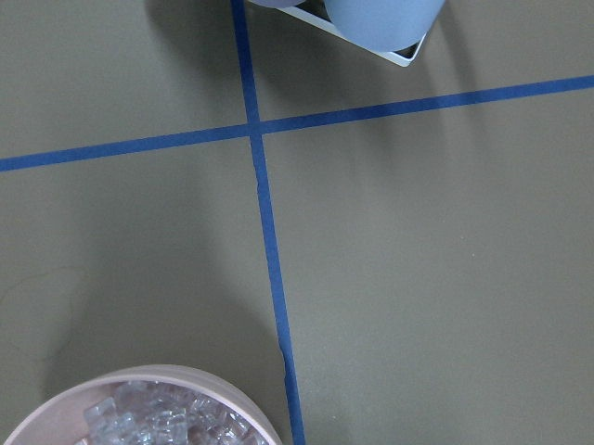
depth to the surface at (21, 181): 345 mm
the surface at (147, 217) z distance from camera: 347 mm
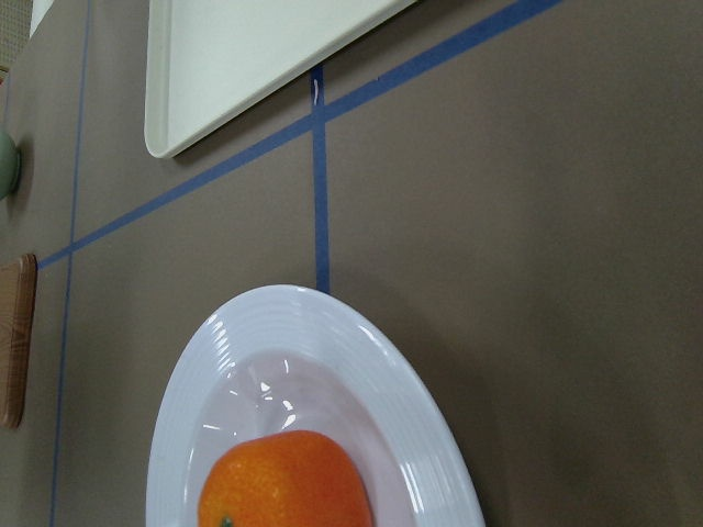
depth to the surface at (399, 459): 180 mm
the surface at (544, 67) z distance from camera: 193 mm
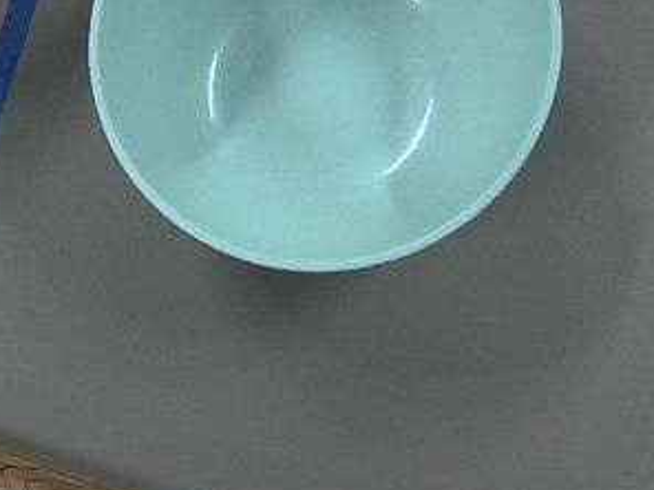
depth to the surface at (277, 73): 342 mm
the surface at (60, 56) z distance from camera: 356 mm
